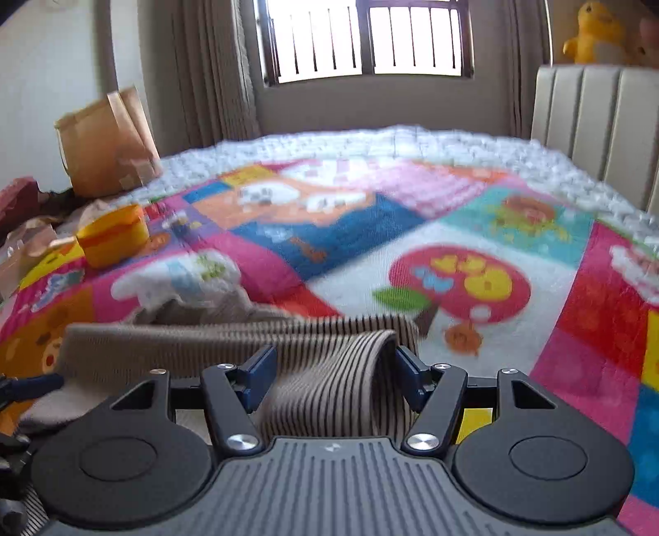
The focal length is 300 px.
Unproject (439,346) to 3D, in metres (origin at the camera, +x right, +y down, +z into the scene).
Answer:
(0.075, 0.049, 0.205)

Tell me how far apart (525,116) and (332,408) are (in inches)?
81.02

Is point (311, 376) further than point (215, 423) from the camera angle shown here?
Yes

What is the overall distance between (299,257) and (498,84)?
6.482 ft

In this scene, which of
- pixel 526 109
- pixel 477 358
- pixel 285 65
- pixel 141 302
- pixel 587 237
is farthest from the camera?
pixel 285 65

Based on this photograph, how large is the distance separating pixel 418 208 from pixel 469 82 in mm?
1752

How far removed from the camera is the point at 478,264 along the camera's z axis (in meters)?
0.281

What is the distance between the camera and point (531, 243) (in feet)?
1.000

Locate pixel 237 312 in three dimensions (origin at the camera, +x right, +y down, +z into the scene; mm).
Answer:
(-69, 25, 212)

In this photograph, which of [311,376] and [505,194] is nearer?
[311,376]

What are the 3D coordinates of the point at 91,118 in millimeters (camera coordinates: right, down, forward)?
(-719, -473, 604)

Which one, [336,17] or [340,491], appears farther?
[336,17]

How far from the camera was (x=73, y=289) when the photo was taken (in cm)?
29.3

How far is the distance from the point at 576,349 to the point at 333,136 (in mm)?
985

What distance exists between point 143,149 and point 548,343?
1085 millimetres

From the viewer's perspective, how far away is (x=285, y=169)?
2.118ft

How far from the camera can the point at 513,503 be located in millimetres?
34

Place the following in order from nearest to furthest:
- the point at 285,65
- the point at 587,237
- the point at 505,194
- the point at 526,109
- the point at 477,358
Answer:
the point at 477,358, the point at 587,237, the point at 505,194, the point at 526,109, the point at 285,65

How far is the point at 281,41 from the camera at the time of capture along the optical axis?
5.407 ft

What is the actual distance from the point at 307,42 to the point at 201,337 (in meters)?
2.198

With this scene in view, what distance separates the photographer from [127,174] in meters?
0.770

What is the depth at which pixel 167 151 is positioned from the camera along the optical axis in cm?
181.3

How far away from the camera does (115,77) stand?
42.75 inches
